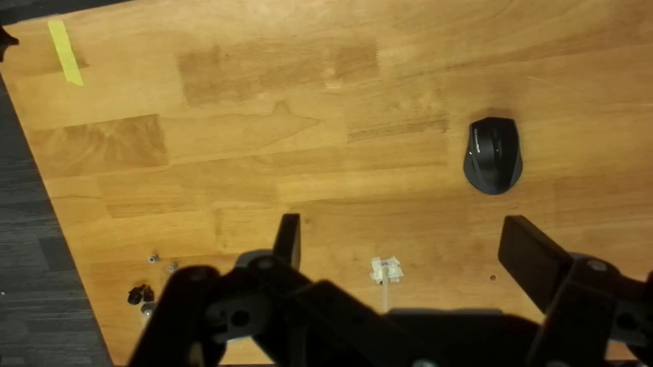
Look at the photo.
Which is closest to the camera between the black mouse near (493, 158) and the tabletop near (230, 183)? black mouse
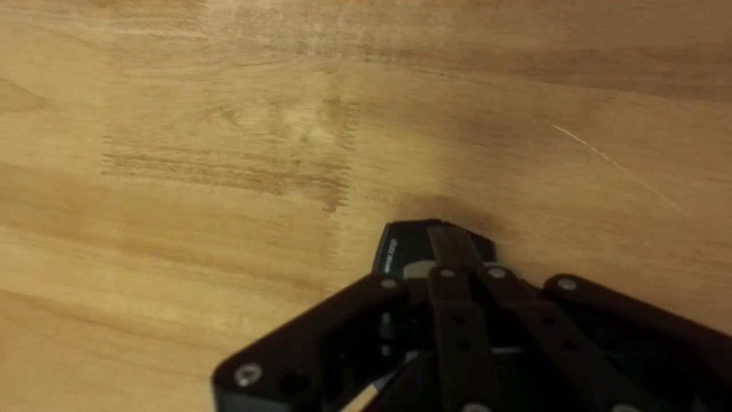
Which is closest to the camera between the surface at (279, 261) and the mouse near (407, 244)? mouse near (407, 244)
